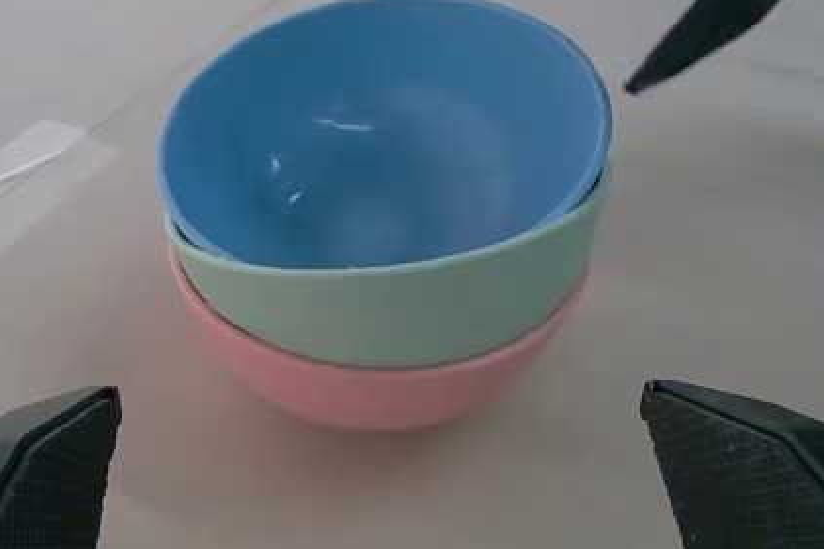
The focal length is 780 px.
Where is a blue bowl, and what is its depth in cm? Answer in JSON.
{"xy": [371, 132], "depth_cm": 27.9}
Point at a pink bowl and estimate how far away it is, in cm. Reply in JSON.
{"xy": [340, 397], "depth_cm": 20.8}
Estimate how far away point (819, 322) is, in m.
0.29
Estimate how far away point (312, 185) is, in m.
0.28
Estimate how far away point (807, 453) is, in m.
0.07
